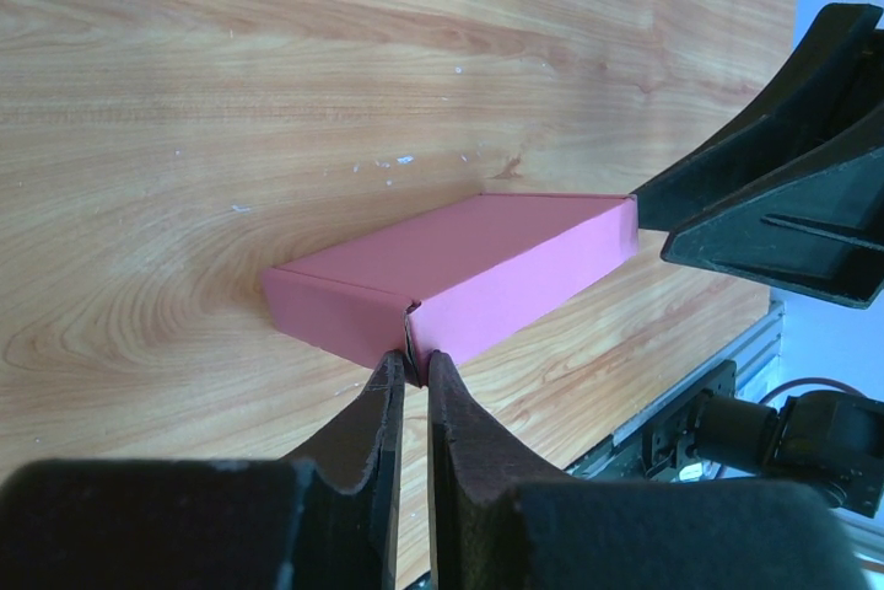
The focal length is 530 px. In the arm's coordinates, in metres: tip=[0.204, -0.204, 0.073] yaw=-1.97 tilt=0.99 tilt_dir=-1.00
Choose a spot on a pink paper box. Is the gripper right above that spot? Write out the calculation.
Pink paper box: at (441, 283)
Going straight down, the gripper lands at: (288, 324)
Error right in the picture ≈ 0.007 m
Error up in the picture ≈ 0.021 m
Picture right, in the arm's axes = (cos(yaw), sin(yaw)) = (cos(-1.97), sin(-1.97)) = (-0.389, -0.921)
Picture up, in the arm's axes = (-sin(yaw), cos(yaw)) = (0.921, -0.389)
Move = error right · picture right + error up · picture up = 0.007 · (-0.389, -0.921) + 0.021 · (0.921, -0.389) = (0.017, -0.015) m
New position = tip + move = (0.204, -0.204) + (0.017, -0.015) = (0.221, -0.219) m
Length of the move = √(0.017² + (-0.015)²) = 0.023 m
Lined up (within 0.02 m)? 0.023 ≥ 0.02, so no
